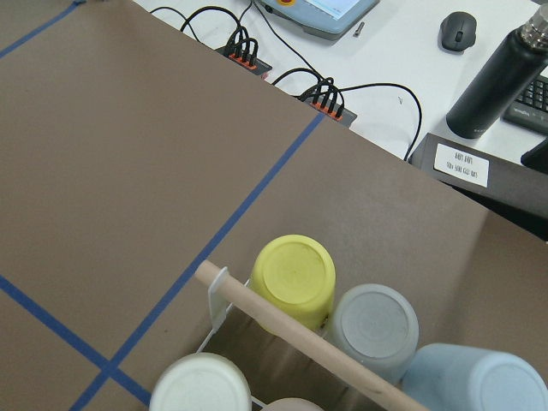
Judging from the image, how far is the surface at (2, 265) from the surface at (464, 36)? Report lengths in m. Answer in JSON.
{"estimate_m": 0.851}
Say how far the surface at (304, 328) is from the surface at (274, 28). Report lengths in m. Answer in JSON.
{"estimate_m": 0.665}
What's the distance to the surface at (464, 36) from the camera position? Report lengths in m. Answer in JSON.
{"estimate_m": 0.780}
